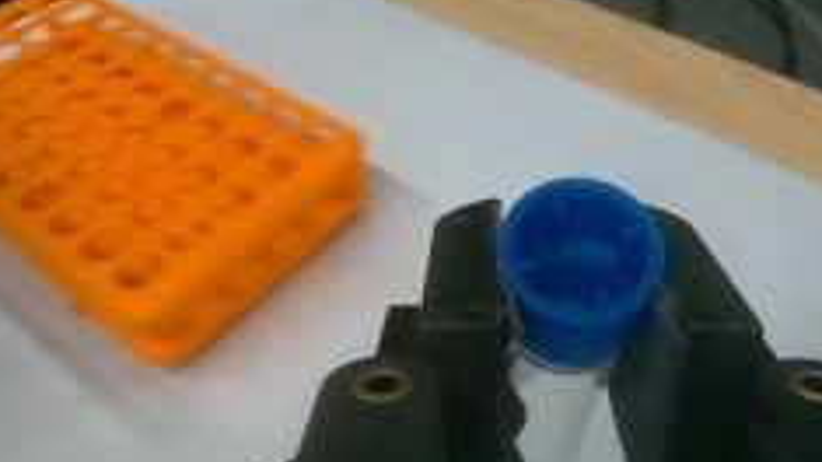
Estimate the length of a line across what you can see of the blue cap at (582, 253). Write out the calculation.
Actual span: about 2.3 cm
Endpoints: (582, 180), (582, 369)
Span in pixels = 369 - 180 = 189 px
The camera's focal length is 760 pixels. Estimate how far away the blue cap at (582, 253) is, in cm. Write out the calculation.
Distance = focal length * actual span / span in pixels = 760 * 2.3 / 189 = 9.2 cm
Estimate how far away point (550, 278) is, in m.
0.09
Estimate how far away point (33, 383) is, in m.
0.31
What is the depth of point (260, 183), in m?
0.31
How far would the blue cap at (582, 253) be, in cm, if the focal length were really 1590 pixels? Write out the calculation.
Distance = focal length * actual span / span in pixels = 1590 * 2.3 / 189 = 19.3 cm
